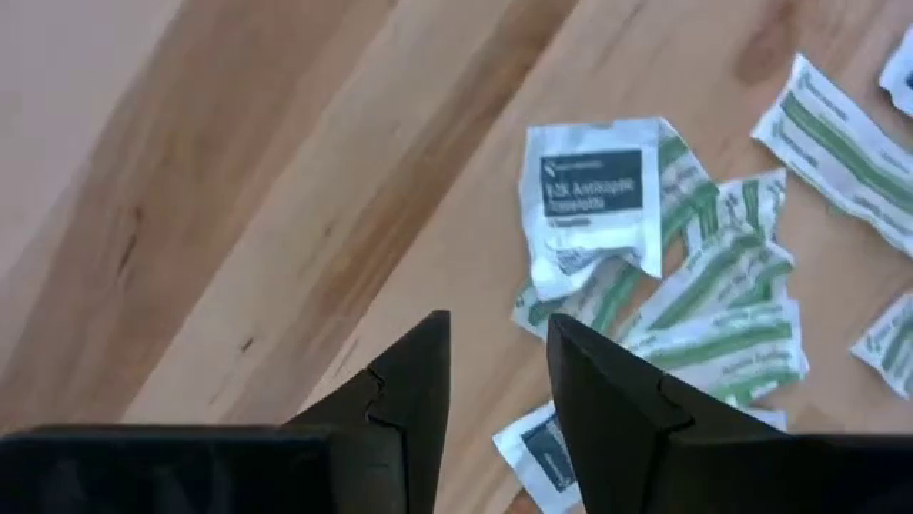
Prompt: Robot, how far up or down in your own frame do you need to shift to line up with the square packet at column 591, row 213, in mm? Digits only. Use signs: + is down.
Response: -18

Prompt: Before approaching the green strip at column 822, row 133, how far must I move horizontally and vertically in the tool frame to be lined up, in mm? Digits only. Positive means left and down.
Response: -124, -42

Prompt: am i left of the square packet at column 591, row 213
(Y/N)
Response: Y.

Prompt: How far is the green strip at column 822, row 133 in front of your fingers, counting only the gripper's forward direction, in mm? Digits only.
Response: 79

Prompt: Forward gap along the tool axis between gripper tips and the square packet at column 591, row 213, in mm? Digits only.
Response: 54

